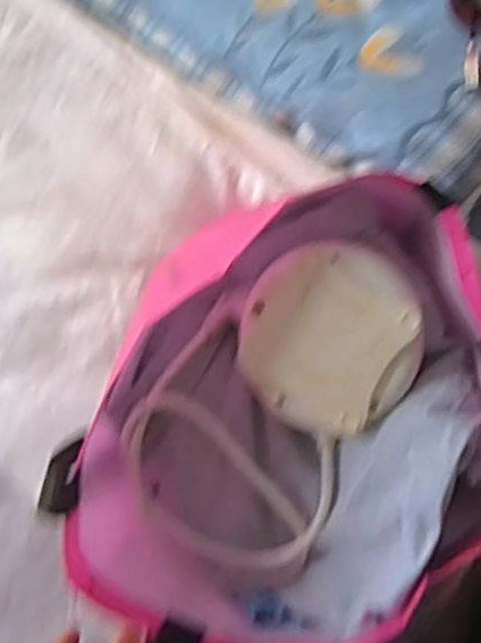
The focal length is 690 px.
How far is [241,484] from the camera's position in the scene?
0.489 m

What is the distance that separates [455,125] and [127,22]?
323mm

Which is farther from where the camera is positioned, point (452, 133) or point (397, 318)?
point (452, 133)

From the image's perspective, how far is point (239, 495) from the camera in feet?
1.614

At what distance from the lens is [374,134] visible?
0.551m

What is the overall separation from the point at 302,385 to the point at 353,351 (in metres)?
0.039

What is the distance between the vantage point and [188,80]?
2.015 ft

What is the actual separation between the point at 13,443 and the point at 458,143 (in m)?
0.479

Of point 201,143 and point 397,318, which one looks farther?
point 201,143

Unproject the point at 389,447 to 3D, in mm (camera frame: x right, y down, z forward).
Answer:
(93, 74, 438)

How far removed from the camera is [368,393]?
0.443 metres

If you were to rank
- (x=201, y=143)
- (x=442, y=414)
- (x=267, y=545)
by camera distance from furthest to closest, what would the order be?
(x=201, y=143) → (x=267, y=545) → (x=442, y=414)

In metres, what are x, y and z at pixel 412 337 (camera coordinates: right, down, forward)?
(0.108, 0.010, 0.433)

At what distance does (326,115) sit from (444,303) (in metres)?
0.201

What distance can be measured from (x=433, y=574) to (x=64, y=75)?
539 mm

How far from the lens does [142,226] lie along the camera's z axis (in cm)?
67.1

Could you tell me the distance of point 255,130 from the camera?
60.4 centimetres

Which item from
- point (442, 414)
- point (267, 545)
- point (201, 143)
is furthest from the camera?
point (201, 143)

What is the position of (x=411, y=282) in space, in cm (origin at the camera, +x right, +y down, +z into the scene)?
(11.7, -2.6, 46.5)

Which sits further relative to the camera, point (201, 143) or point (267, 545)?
point (201, 143)

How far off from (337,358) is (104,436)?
0.524 ft

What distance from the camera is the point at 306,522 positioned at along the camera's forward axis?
1.580 feet

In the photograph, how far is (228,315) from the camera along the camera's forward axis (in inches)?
19.48
